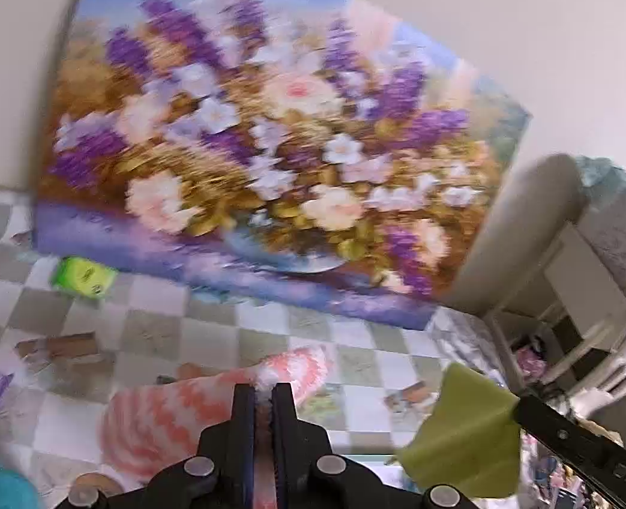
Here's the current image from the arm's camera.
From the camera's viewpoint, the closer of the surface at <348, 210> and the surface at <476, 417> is the surface at <476, 417>.
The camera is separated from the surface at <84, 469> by 9 in.
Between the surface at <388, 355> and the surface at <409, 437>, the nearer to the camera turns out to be the surface at <409, 437>.
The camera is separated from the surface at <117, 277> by 16 in.
